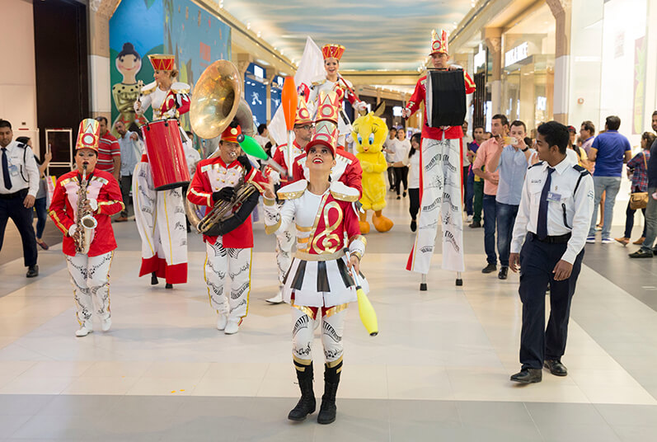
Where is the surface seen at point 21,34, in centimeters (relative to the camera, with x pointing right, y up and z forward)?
(-630, 383, 1398)

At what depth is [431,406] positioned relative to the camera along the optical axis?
4074 mm

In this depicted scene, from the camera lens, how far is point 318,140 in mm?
3822

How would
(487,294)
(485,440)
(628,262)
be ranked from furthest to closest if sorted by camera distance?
1. (628,262)
2. (487,294)
3. (485,440)

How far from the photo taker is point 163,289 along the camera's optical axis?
23.5 ft

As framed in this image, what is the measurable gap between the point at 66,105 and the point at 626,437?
12130 mm

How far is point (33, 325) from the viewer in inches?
230

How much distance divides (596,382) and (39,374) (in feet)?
12.2

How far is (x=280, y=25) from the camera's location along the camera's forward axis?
2373 centimetres

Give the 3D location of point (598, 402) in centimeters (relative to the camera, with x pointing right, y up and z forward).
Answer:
(164, -110, 414)

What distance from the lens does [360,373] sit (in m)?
4.62

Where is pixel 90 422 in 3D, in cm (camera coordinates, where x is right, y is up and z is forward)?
(-134, -113, 383)

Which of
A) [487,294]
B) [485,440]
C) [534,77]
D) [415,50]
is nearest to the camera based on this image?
[485,440]

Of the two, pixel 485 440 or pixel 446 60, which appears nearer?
pixel 485 440

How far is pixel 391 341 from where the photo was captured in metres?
5.35

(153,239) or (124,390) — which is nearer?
(124,390)

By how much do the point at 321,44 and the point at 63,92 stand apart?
16.2 meters

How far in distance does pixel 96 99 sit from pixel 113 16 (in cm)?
174

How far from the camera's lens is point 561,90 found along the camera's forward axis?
45.1ft

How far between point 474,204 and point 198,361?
7706 millimetres

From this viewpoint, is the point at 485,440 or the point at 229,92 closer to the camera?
the point at 485,440

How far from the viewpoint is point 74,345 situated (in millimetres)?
5293

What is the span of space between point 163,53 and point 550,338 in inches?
420
